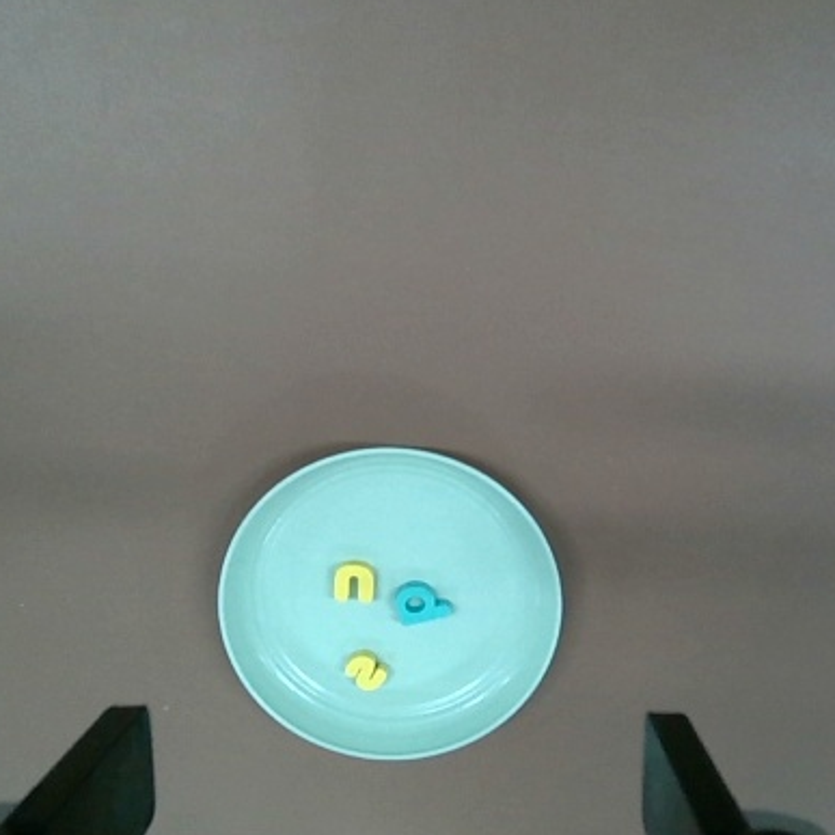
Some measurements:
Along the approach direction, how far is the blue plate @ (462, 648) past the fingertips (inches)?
13.2

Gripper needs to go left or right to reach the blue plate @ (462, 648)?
right

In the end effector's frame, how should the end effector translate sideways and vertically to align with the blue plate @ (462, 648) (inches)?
right 0.6 / down 4.5

